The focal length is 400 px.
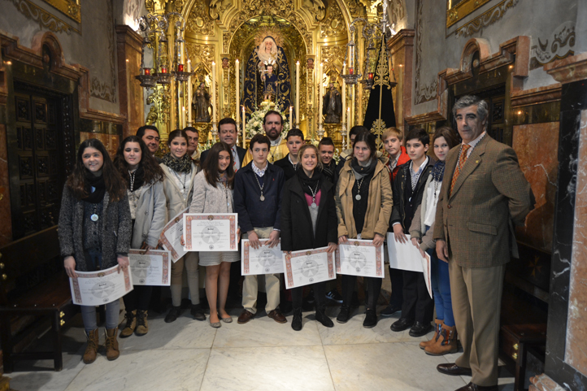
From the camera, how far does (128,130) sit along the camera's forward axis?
6086mm

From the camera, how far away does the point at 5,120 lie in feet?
10.3

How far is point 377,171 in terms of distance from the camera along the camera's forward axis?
3.41 meters

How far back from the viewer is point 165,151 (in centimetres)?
709

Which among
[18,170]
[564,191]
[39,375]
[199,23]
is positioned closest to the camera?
[564,191]

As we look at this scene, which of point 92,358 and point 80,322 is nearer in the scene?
point 92,358

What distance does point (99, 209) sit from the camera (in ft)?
9.51

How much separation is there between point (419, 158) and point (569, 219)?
51.2 inches

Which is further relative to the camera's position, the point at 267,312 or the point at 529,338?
the point at 267,312

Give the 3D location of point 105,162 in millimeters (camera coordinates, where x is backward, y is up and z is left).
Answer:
(-2881, 240, 1354)

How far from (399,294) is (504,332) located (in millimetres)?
1225

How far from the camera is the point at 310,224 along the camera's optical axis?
338cm

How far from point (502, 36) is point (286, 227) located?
268 centimetres

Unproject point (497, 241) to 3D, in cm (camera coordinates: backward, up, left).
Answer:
(-236, -27, -121)

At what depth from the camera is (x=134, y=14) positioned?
6312 mm

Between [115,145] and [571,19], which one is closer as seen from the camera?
[571,19]

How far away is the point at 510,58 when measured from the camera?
3.48m

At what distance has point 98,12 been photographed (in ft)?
17.2

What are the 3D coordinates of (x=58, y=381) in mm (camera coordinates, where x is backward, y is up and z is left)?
(-2732, -1271, 1601)

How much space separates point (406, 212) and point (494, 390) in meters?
1.42

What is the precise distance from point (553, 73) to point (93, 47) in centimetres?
504

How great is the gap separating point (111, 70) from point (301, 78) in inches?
164

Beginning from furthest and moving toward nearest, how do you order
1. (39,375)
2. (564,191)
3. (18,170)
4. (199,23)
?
(199,23), (18,170), (39,375), (564,191)
